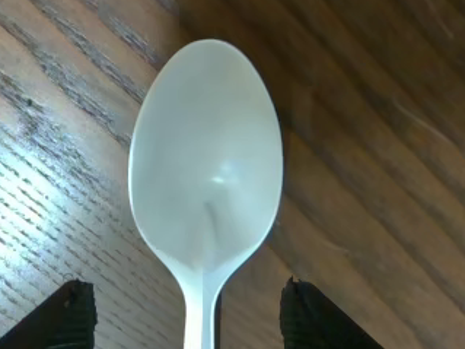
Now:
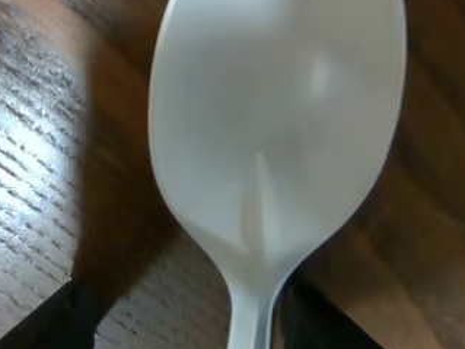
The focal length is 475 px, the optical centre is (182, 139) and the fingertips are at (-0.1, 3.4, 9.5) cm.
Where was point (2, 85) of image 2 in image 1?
[35, 157]
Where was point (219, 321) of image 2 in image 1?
[179, 319]
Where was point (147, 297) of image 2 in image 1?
[129, 301]
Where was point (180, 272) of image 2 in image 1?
[151, 283]
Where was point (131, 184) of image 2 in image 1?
[120, 223]
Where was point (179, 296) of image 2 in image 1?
[152, 301]
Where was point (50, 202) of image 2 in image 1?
[64, 234]
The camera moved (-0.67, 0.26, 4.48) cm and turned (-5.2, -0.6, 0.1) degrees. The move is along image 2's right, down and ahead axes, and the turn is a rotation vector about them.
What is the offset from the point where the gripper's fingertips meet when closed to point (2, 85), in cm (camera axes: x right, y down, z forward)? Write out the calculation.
In image 1: (35, 157)
Lens distortion: small
Without the rotation = (35, 157) rotated by (5.2, 0.6, -0.1) degrees = (40, 114)
Parallax in x = 40 - 2 = 38 px
Pixels from centre = 40 - 182 = -142 px
Depth = (focal length * move right - pixels from centre * move ahead) / parallax = (475 * (-0.67) - (-142) * 4.48) / 38 = (-318.25 - (-636.16)) / 38 = 317.91 / 38 = 8.4 cm
Right of the camera = (x - centre x) * depth / focal length = (2 - 182) * 8.4 / 475 = -3.2 cm
Down from the camera = (y - centre y) * depth / focal length = (85 - 139) * 8.4 / 475 = -1.0 cm
Offset = (right, down, depth) - fingertips = (-3.2, -1.0, 8.4) - (-0.1, 3.4, 9.5) = (-3.1, -4.4, -1.1) cm
If I closed now, would that point be between the fingertips? no
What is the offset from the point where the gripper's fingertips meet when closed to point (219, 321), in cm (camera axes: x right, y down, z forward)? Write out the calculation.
In image 1: (179, 319)
Lens distortion: small
Without the rotation = (179, 319) rotated by (5.2, 0.6, -0.1) degrees = (184, 271)
Parallax in y = 271 - 321 = -50 px
Pixels from centre = 271 - 139 = 132 px
Depth = (focal length * move down - pixels from centre * move ahead) / parallax = (475 * 0.26 - 132 * 4.48) / (-50) = (123.5 - 591.36) / (-50) = -467.86 / (-50) = 9.4 cm
Right of the camera = (x - centre x) * depth / focal length = (219 - 182) * 9.4 / 475 = 0.7 cm
Down from the camera = (y - centre y) * depth / focal length = (321 - 139) * 9.4 / 475 = 3.6 cm
Offset = (right, down, depth) - fingertips = (0.7, 3.6, 9.4) - (-0.1, 3.4, 9.5) = (0.8, 0.2, -0.1) cm
If I closed now, would that point be between the fingertips? yes
